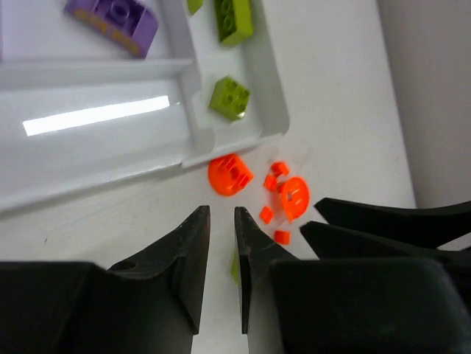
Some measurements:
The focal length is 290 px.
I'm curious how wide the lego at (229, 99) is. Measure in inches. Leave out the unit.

1.4

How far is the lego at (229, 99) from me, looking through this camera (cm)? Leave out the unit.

27.9

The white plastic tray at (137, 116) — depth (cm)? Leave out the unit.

24.3

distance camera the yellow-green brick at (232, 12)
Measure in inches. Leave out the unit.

11.1

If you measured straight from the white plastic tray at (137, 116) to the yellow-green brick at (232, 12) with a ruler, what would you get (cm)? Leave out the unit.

14.2

